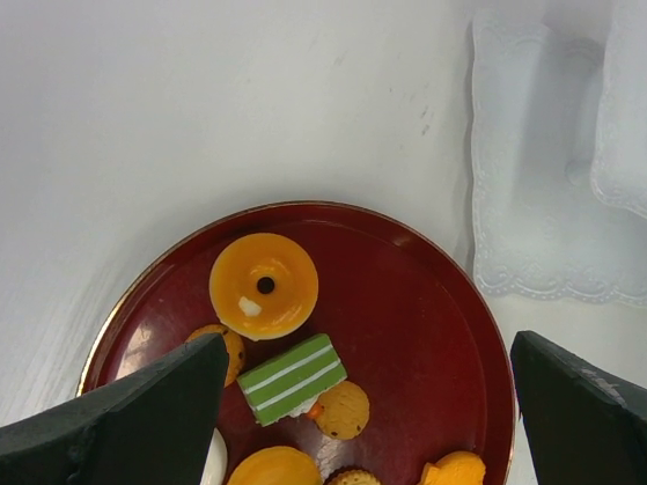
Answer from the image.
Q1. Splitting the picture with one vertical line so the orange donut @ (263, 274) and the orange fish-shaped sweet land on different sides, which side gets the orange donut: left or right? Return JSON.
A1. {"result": "left"}

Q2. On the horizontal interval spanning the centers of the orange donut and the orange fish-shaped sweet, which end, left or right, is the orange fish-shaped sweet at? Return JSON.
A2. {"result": "right"}

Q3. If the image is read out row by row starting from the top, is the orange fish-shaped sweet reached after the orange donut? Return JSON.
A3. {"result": "yes"}

